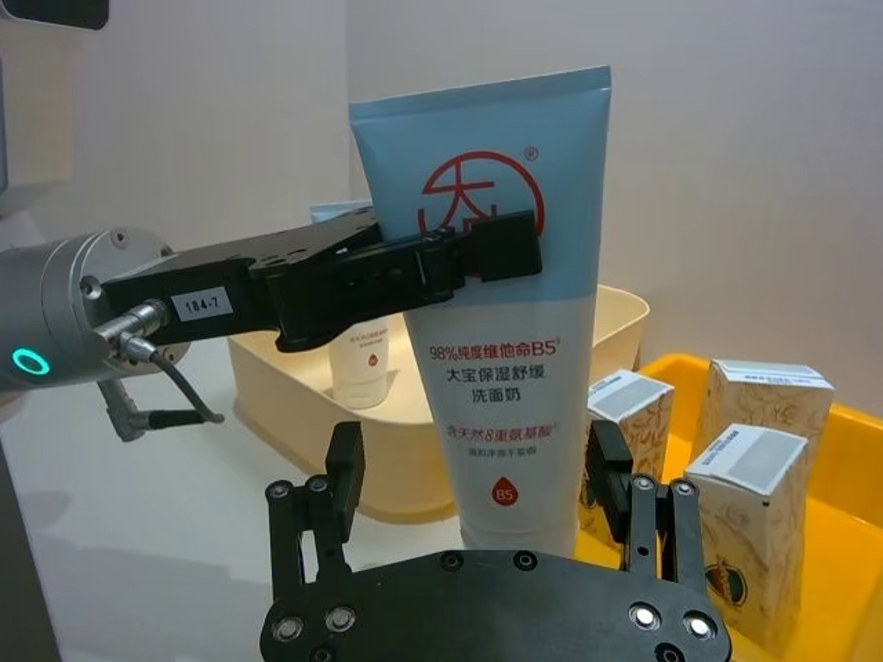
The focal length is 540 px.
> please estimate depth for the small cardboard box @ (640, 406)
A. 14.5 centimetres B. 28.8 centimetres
B. 28.8 centimetres
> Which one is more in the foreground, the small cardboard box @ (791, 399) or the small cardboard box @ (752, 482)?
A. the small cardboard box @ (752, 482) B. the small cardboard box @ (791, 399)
A. the small cardboard box @ (752, 482)
